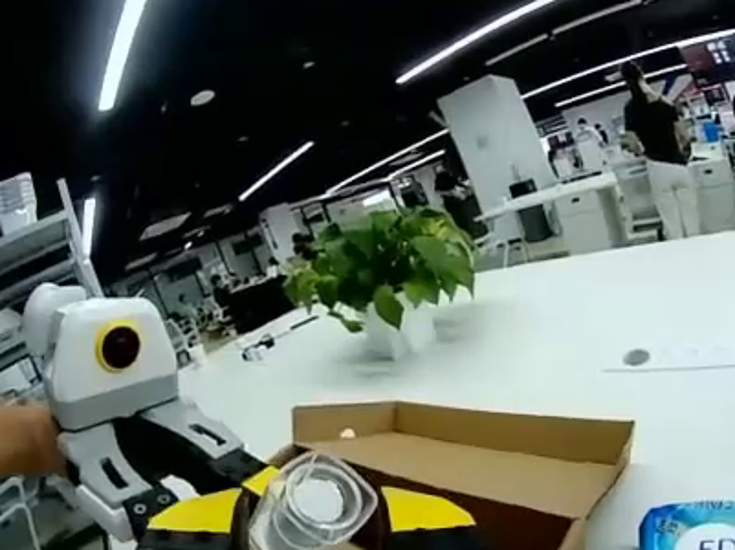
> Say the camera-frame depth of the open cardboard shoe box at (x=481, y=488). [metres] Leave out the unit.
0.2
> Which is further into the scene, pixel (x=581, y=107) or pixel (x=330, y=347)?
pixel (x=581, y=107)
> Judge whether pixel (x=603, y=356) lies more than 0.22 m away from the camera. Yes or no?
Yes
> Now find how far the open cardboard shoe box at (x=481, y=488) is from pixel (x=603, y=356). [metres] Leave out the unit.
0.3
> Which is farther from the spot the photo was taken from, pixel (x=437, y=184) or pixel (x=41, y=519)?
pixel (x=437, y=184)
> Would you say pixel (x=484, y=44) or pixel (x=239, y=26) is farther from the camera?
pixel (x=484, y=44)
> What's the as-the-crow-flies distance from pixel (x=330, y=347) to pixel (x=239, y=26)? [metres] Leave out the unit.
2.5
